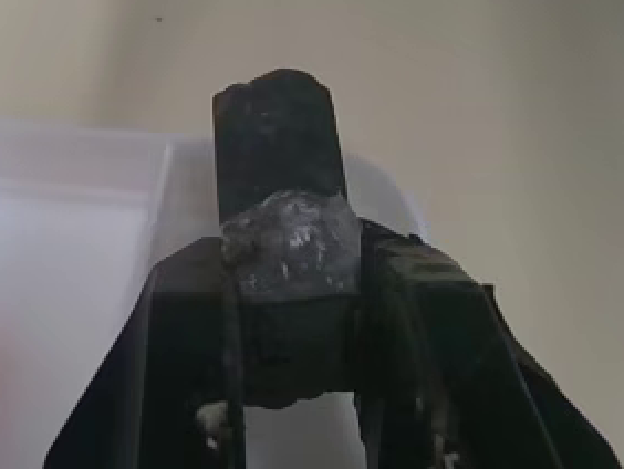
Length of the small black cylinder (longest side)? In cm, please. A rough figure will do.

4 cm

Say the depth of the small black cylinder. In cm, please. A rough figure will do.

10 cm

